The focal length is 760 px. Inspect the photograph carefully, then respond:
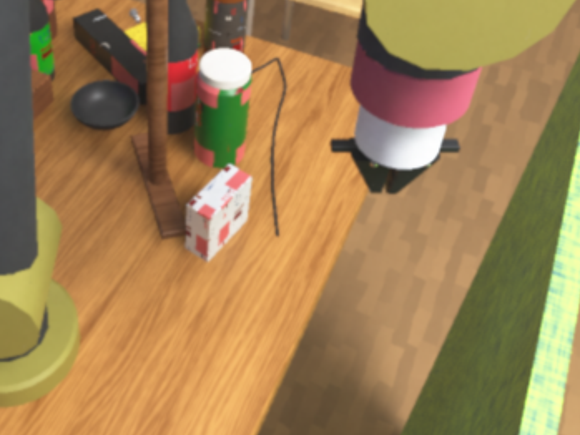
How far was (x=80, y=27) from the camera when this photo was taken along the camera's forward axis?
1.011 m

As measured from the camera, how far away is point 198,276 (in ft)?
2.667

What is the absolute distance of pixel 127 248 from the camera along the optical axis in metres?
0.823

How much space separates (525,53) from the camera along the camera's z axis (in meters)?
2.630

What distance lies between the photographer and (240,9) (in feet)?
3.213

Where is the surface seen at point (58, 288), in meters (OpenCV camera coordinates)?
(-0.225, 0.071, 0.739)

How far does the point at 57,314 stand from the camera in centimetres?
72.1

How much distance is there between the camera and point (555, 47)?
2.670 m

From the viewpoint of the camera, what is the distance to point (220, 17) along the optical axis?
3.223 ft
